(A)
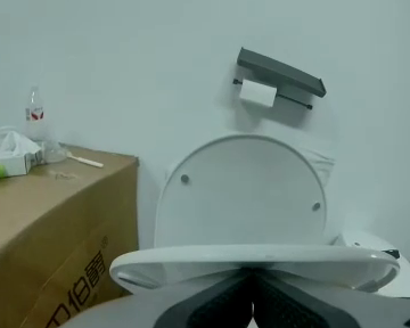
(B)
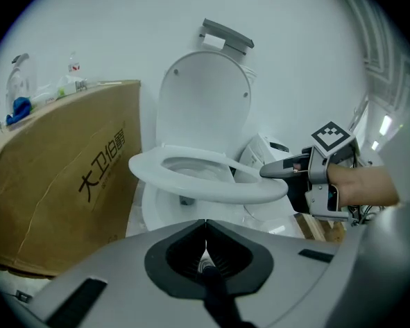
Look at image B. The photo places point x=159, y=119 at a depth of 36.9 centimetres.
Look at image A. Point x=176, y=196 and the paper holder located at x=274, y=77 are 42.2 centimetres apart.
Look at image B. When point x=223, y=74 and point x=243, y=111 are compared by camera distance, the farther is point x=243, y=111.
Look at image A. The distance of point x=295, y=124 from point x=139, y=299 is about 63.3 centimetres.
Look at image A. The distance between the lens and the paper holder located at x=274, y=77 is 45.1 centimetres.
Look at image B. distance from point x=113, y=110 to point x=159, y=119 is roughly 19.4 centimetres
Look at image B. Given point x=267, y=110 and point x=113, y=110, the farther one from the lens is point x=267, y=110.
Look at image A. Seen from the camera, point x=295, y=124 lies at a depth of 55.1 centimetres.
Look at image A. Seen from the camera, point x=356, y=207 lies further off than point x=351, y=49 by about 14.0 centimetres.
